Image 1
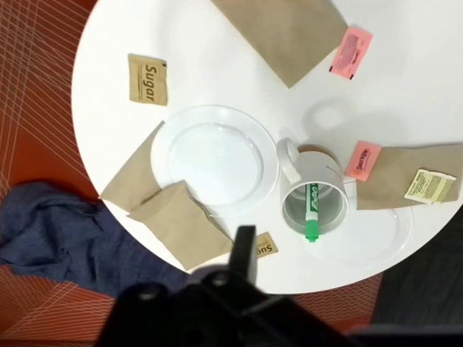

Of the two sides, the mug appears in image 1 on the right.
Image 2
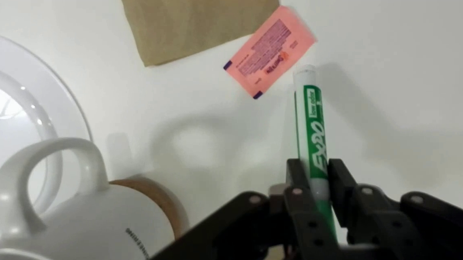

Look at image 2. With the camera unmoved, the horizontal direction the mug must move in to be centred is right.
